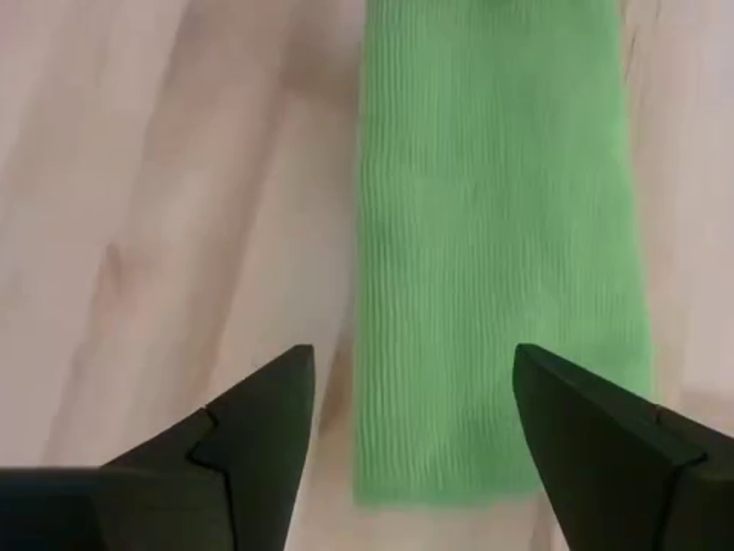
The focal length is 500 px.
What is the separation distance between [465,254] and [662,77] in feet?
0.43

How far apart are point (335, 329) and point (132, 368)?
76mm

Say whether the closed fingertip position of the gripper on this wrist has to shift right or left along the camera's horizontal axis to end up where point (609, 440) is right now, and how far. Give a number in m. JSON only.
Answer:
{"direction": "right", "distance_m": 0.022}

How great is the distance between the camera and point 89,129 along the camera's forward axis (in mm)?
197

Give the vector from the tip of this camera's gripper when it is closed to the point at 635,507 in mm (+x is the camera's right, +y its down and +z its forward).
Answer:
(23, 12, -43)

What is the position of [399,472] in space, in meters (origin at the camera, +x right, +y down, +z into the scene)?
(0.012, 0.071, 0.179)

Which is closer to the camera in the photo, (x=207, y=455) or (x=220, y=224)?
(x=207, y=455)

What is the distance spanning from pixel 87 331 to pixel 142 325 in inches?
0.77

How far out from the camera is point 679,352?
20.2 cm

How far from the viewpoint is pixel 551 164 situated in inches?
8.24

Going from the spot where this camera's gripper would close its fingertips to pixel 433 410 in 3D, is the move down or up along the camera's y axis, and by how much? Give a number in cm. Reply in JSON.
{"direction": "down", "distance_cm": 3.2}

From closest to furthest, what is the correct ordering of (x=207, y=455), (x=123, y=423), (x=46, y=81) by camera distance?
1. (x=207, y=455)
2. (x=123, y=423)
3. (x=46, y=81)

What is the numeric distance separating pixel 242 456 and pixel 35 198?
177 mm

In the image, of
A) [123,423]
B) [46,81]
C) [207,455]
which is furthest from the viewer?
[46,81]

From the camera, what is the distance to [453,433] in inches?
7.28

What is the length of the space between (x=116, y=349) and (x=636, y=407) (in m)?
0.17

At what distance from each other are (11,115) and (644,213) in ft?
0.86

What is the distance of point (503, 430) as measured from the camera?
0.19 metres

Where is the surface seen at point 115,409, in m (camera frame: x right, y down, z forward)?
(-0.091, 0.048, 0.179)

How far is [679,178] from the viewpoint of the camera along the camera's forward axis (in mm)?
216

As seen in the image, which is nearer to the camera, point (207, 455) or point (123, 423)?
point (207, 455)

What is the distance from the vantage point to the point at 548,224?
0.20 m

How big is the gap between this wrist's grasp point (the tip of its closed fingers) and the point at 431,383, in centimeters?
8.2

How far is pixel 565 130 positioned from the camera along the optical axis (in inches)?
8.33

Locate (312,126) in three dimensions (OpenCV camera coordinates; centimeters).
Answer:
(-2.2, -6.1, 20.5)

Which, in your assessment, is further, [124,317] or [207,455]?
[124,317]

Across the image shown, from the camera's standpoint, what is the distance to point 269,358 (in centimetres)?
18.7
